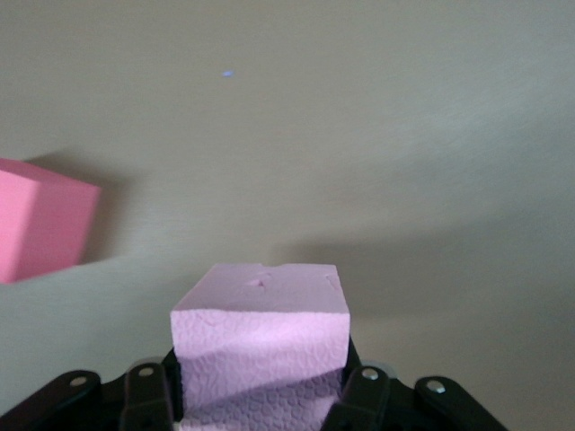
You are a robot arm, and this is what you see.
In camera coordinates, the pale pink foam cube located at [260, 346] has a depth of 11.6 centimeters.
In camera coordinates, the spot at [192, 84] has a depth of 24.2 centimeters.
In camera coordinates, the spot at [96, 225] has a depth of 24.7 centimeters.
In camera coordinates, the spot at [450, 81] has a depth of 24.0 centimeters.
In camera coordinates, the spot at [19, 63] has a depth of 24.2 centimeters.
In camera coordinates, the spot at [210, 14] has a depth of 23.9 centimeters.
